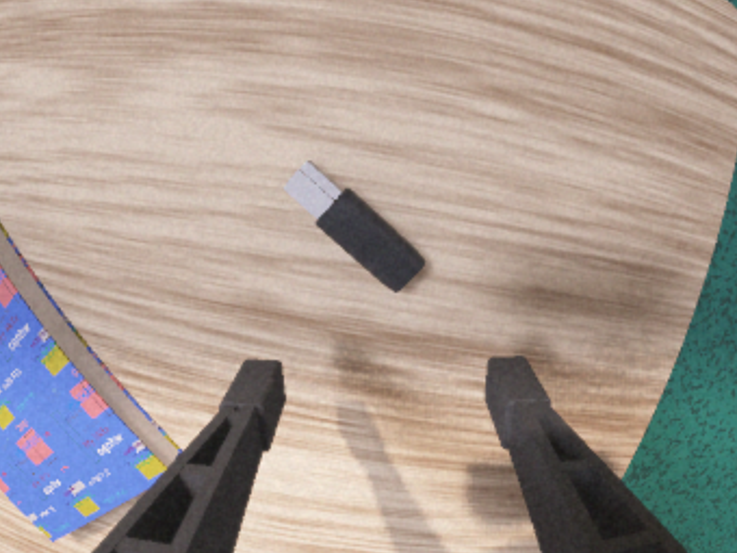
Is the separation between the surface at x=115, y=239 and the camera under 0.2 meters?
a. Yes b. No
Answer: a
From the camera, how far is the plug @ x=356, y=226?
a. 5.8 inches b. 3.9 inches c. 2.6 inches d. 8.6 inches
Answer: a
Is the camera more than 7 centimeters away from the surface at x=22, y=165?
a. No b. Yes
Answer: b
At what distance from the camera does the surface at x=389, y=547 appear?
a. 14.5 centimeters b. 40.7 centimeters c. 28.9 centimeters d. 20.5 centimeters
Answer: d
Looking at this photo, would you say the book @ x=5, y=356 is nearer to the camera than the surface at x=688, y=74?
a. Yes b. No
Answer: b
